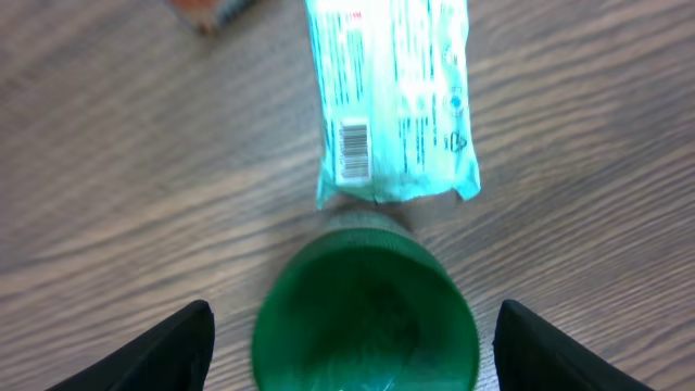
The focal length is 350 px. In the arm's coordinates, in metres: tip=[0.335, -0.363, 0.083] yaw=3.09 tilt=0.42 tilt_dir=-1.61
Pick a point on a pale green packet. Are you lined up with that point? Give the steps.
Pale green packet: at (389, 42)
Going straight down, the gripper lands at: (345, 314)
Offset right in the picture ≈ 0.017 m
Offset up in the picture ≈ 0.098 m
Picture right, in the arm's axes = (cos(yaw), sin(yaw)) = (cos(3.09), sin(3.09)) = (-0.999, 0.052)
Picture up, in the arm's axes = (-sin(yaw), cos(yaw)) = (-0.052, -0.999)
Move = offset right * picture right + offset up * picture up = 0.017 * (-0.999, 0.052) + 0.098 * (-0.052, -0.999) = (-0.022, -0.097) m
Target = tip + move = (0.335, -0.363) + (-0.022, -0.097) = (0.313, -0.460) m
Distance to move = sqrt((-0.022)^2 + (-0.097)^2) = 0.099 m
Lined up (within 0.02 m)? 0.099 >= 0.02, so no
